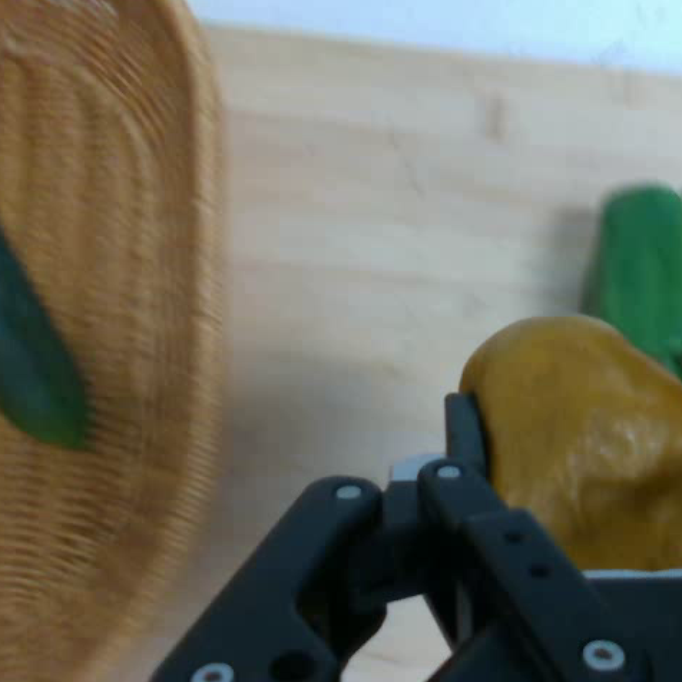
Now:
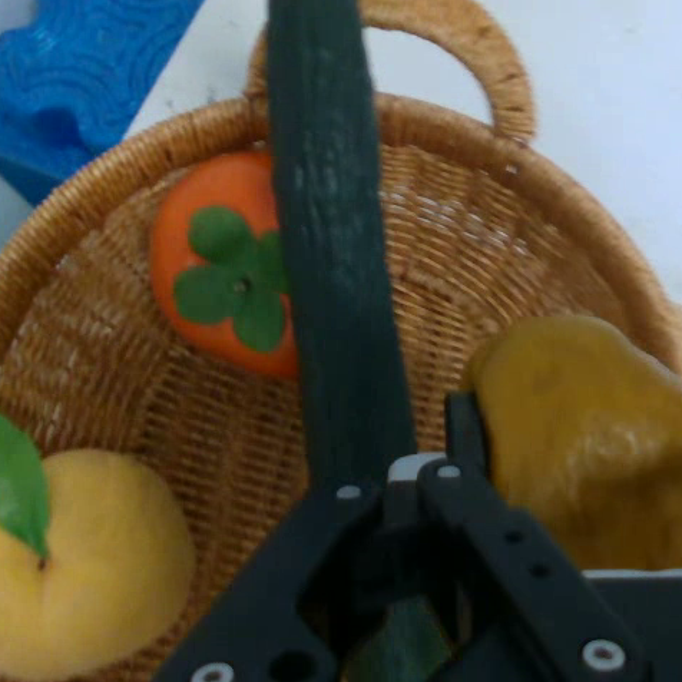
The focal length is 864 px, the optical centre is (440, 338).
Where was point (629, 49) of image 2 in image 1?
out of view
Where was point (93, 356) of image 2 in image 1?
out of view
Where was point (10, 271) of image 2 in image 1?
out of view
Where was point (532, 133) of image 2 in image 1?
out of view
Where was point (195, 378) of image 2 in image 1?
out of view
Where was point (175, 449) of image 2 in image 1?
out of view
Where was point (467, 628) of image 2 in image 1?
on the gripper
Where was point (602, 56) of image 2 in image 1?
out of view
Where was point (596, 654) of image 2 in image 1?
on the gripper
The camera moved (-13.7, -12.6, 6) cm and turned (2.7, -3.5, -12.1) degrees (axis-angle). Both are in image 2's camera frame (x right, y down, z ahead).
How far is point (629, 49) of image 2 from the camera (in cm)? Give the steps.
Match in image 1: out of view, so can't triangulate
Depth by eye: about 41.7 cm
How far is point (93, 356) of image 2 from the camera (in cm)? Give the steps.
Match in image 1: out of view, so can't triangulate
Depth by eye: about 34.2 cm
